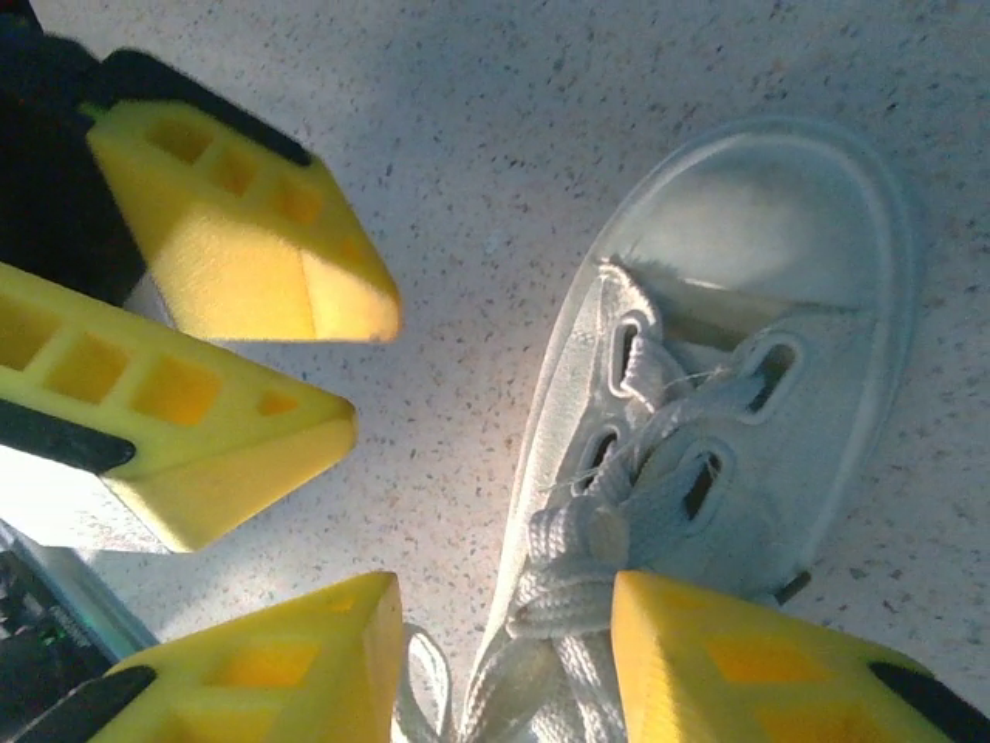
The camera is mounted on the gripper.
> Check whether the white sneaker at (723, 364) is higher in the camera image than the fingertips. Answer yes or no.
yes
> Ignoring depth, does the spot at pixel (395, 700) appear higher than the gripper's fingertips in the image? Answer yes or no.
no
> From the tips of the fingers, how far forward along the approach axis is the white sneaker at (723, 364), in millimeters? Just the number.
64
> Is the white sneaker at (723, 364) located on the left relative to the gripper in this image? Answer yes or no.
no
